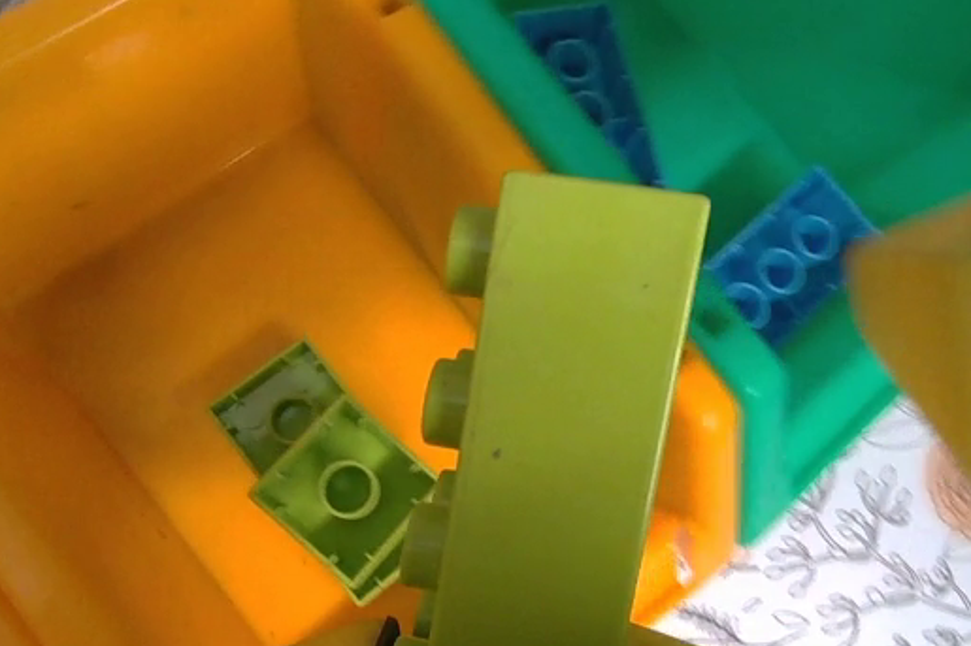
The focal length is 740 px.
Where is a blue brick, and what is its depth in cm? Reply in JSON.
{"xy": [777, 270], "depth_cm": 20.9}
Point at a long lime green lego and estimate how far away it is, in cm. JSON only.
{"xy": [542, 518], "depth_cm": 7.0}
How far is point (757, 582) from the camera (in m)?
0.220
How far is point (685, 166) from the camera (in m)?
0.232
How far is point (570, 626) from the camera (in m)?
0.071
